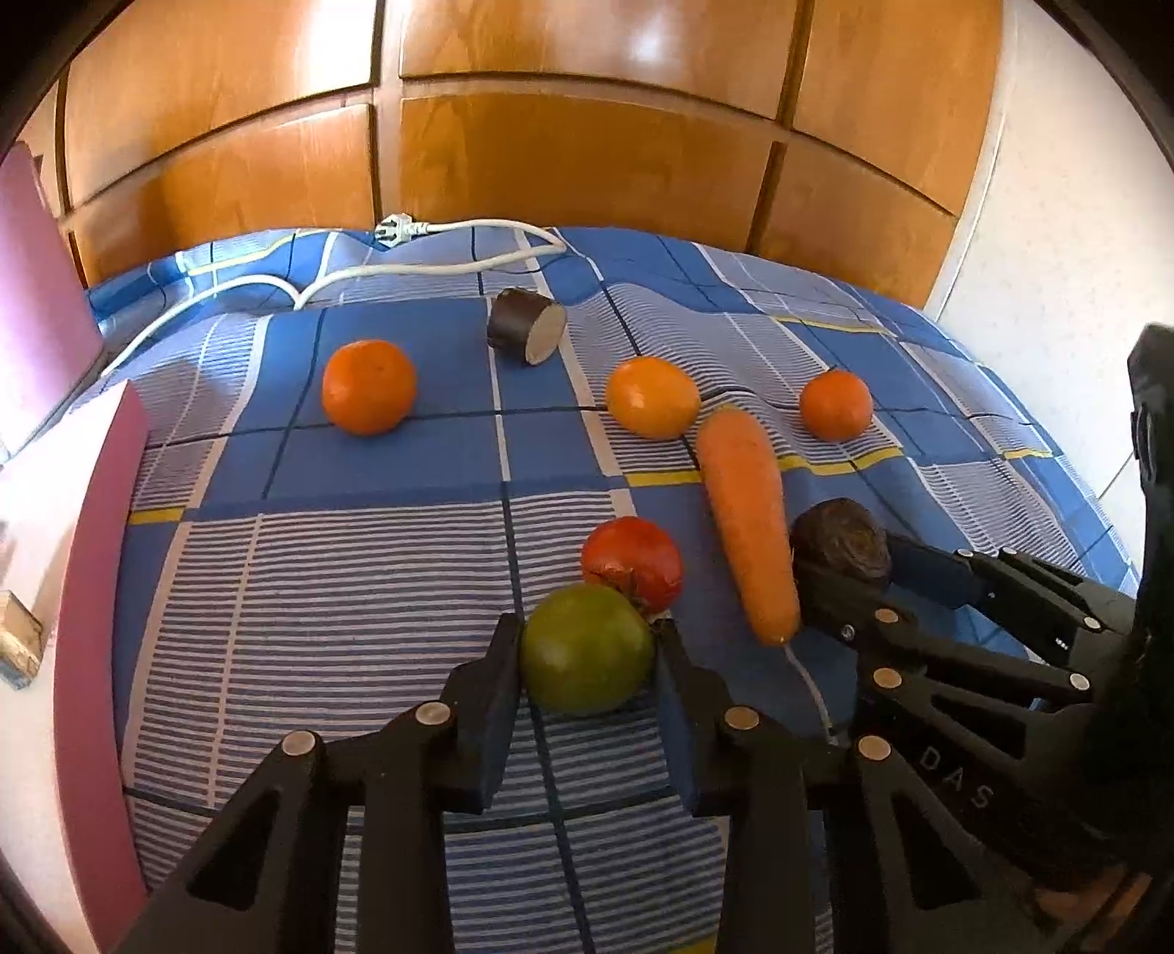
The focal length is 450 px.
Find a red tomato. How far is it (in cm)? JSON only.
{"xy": [629, 555], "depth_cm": 12.2}
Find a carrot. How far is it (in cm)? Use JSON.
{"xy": [739, 468], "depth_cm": 15.3}
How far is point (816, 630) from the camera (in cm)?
13.1
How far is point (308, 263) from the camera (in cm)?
27.6
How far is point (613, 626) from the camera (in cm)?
10.1
